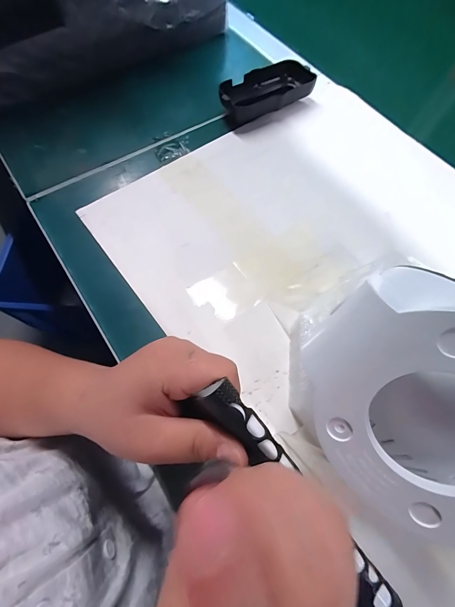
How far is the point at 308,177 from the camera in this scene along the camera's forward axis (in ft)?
1.129

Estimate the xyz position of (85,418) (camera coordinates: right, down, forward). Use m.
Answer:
(-0.082, 0.066, 0.170)

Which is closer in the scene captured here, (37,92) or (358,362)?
(358,362)

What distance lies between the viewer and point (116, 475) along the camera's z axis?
0.987 ft

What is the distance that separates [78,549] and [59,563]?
0.015 meters

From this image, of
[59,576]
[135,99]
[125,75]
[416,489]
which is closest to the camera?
[416,489]

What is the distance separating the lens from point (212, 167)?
320 millimetres

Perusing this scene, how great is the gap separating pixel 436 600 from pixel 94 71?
572 millimetres

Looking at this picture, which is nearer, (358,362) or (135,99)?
(358,362)

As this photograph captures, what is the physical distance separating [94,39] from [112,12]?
3.4 cm

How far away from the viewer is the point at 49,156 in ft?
1.481

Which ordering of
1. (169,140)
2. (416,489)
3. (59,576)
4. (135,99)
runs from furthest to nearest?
(135,99)
(169,140)
(59,576)
(416,489)

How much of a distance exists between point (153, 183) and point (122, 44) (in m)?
0.206

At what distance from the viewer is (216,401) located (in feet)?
0.434

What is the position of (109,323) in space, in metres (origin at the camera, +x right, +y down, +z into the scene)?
(-0.096, 0.016, 0.240)

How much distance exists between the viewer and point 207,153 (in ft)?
1.063

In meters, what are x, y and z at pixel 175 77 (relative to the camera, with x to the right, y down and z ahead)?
(-0.075, -0.321, 0.421)

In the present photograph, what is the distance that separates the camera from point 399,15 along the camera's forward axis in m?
0.628

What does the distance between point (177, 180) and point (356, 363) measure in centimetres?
26.3

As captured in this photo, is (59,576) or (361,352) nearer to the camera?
(361,352)

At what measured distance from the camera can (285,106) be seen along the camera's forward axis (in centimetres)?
34.6

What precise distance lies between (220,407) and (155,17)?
1.445 ft

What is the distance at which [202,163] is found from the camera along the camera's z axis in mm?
318
